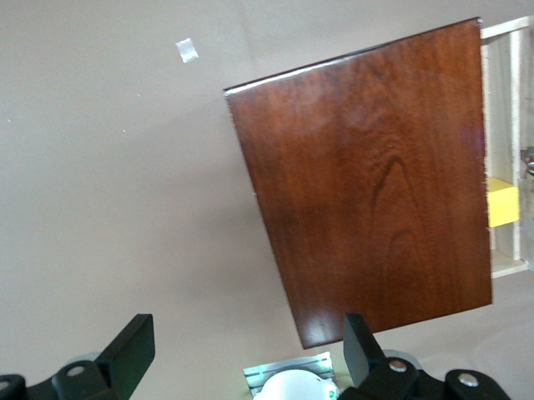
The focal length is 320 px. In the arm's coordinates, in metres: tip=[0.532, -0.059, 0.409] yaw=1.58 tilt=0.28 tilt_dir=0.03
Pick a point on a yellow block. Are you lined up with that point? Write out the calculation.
Yellow block: pixel (503, 195)
Where the gripper would land: (258, 193)
Gap right in the picture ≈ 0.313 m
Gap up in the picture ≈ -0.028 m
Picture right, in the arm's axes = (cos(yaw), sin(yaw)) = (cos(1.58), sin(1.58)) = (-0.009, 1.000)
Picture up, in the arm's axes = (-sin(yaw), cos(yaw)) = (-1.000, -0.009)
Move = gap right × picture right + gap up × picture up = 0.313 × (-0.009, 1.000) + (-0.028) × (-1.000, -0.009) = (0.025, 0.313) m
New position = tip + move = (0.532, -0.059) + (0.025, 0.313) = (0.557, 0.254) m
Distance to move = √(0.025² + 0.313²) = 0.314 m
Lined up (within 0.02 m)? 0.314 ≥ 0.02, so no
